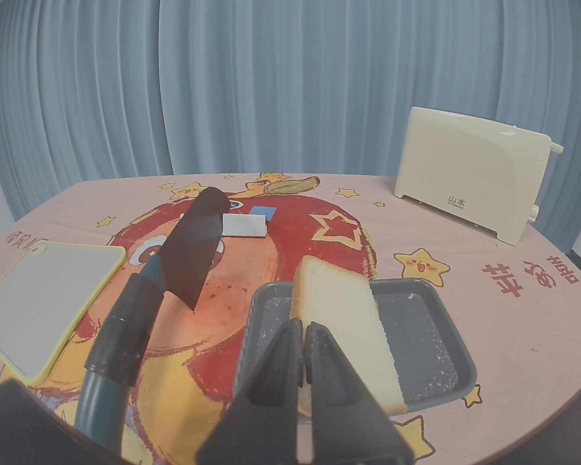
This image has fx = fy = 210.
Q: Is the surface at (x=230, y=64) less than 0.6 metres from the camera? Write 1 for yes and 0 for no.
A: 0
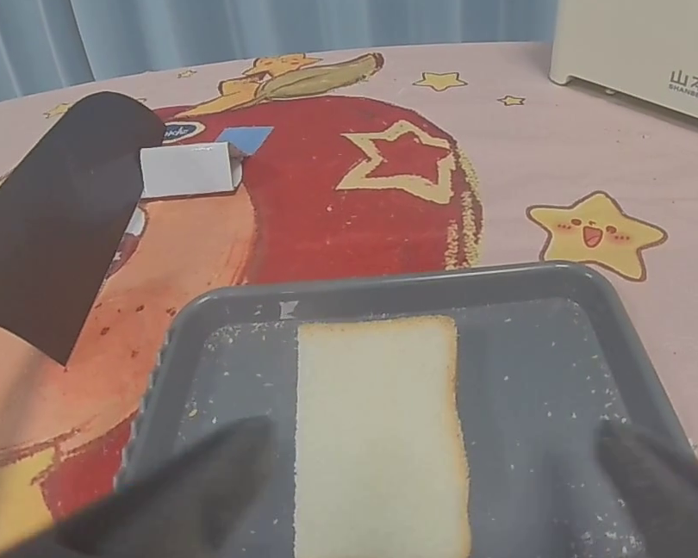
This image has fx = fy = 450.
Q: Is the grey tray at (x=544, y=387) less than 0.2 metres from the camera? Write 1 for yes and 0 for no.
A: 1
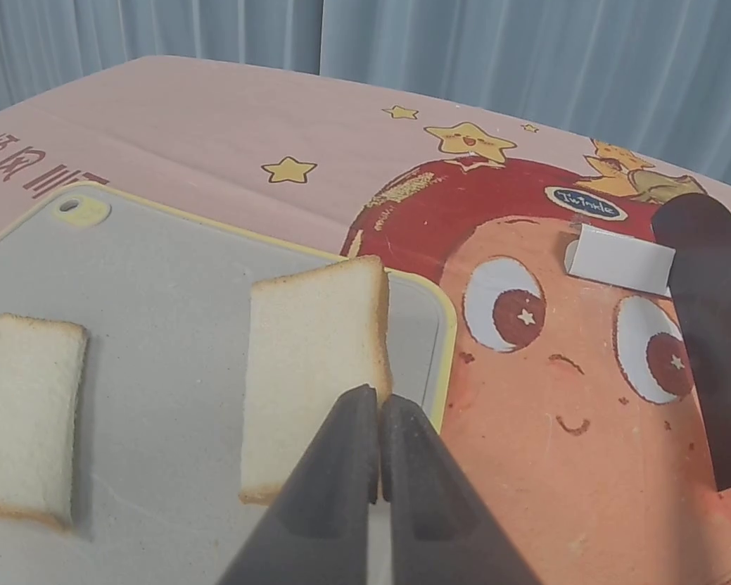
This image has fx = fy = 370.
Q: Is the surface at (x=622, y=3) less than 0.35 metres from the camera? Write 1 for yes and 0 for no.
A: 0
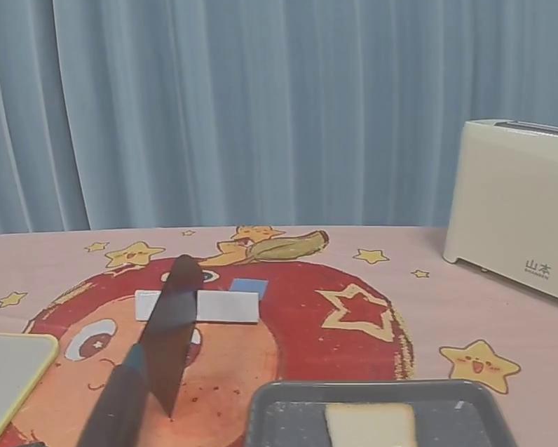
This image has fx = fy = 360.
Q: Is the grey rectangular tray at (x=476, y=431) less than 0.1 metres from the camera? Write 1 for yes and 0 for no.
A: 0
